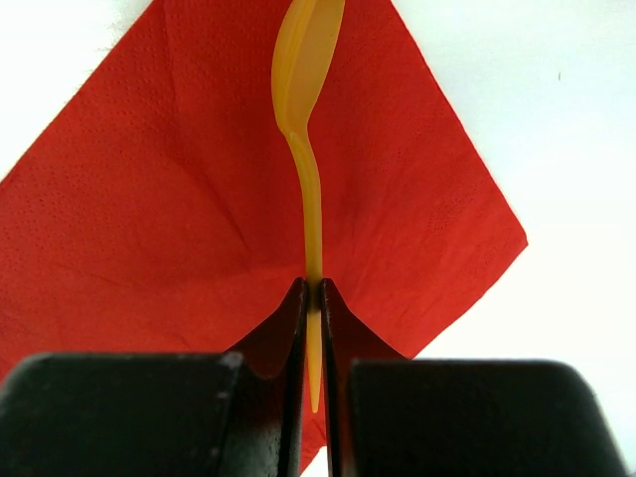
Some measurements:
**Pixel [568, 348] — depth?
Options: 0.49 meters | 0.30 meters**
0.30 meters

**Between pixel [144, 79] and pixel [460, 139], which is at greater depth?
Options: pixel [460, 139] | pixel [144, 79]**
pixel [460, 139]

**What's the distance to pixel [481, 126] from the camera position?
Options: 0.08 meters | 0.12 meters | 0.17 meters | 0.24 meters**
0.17 meters

